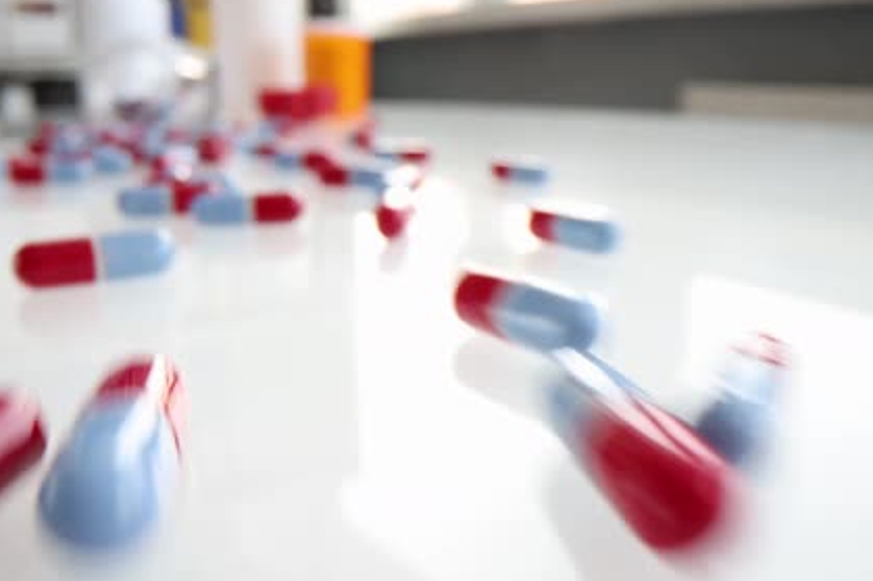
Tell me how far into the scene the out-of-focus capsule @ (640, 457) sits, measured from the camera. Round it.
It's roughly 3in from the lens.

